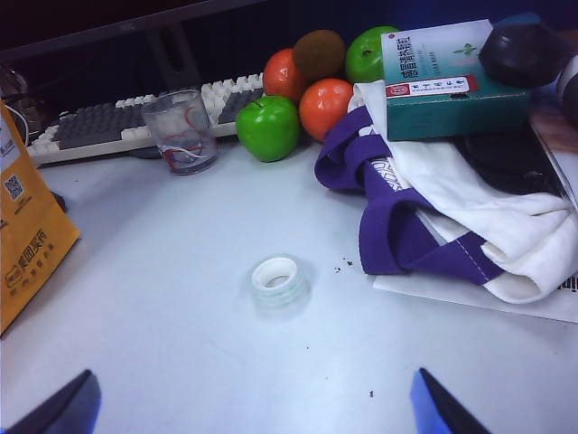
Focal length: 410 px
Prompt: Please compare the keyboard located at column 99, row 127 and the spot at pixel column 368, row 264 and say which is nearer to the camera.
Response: The spot at pixel column 368, row 264

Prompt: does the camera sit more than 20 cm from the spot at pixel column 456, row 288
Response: Yes

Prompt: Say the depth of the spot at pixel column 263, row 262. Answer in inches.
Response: 13.5 in

